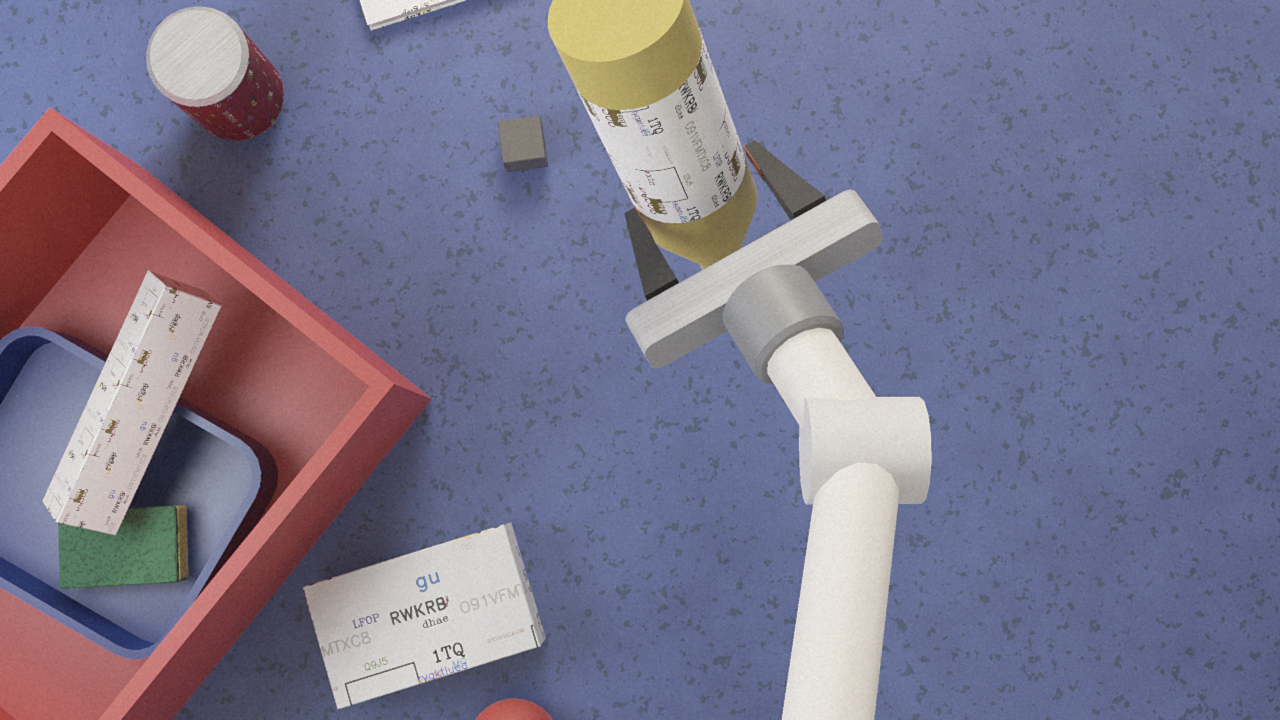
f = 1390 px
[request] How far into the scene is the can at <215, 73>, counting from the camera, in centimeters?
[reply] About 100.2 centimetres
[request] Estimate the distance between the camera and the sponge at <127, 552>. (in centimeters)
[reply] About 104.6 centimetres
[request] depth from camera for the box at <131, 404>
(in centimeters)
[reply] About 99.4 centimetres
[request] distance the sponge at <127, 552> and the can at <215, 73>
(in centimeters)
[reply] About 36.3 centimetres
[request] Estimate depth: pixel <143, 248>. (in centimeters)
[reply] About 109.9 centimetres
